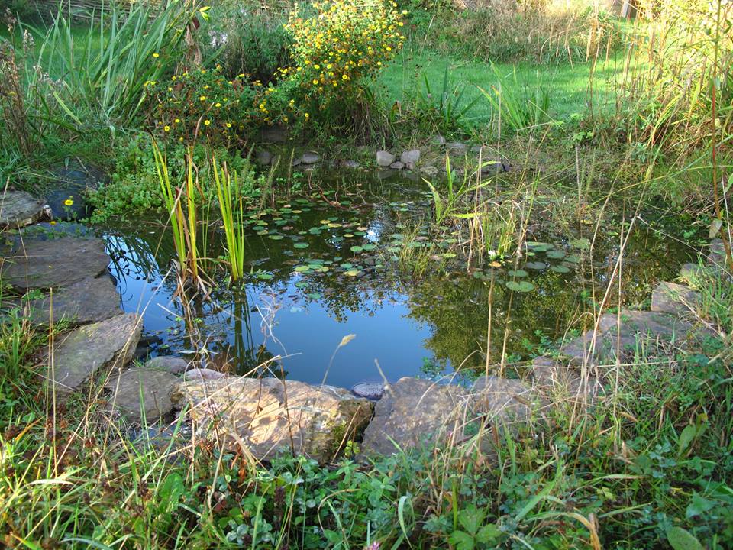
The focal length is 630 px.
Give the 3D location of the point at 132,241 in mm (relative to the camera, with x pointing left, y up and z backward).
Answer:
(1628, 231, -4387)

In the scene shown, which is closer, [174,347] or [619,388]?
[619,388]

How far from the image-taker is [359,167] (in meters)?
5.93

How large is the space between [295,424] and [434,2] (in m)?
10.1

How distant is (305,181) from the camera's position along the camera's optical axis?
18.5 feet

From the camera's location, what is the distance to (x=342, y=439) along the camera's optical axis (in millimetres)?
2156

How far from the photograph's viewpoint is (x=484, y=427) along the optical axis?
6.19 ft

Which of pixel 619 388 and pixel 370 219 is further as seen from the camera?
pixel 370 219

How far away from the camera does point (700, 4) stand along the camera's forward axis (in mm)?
4465

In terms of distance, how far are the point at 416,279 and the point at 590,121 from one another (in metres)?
2.99

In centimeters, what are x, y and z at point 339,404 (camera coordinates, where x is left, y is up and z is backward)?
(10, -46, -225)

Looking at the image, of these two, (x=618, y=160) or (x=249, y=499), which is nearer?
(x=249, y=499)

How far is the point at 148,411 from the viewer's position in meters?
2.35

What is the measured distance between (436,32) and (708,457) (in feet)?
29.6

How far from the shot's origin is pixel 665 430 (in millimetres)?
2047

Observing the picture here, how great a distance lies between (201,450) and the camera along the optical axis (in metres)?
1.89

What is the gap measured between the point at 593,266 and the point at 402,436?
2241 mm

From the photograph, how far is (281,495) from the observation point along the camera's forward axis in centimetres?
176

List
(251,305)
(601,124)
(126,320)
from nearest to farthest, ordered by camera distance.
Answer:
(126,320) → (251,305) → (601,124)

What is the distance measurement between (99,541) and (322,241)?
2883mm

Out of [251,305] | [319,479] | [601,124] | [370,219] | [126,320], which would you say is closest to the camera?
[319,479]

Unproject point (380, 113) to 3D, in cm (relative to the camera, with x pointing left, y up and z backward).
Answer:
(-14, 157, -614)

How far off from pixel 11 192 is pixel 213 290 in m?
1.71
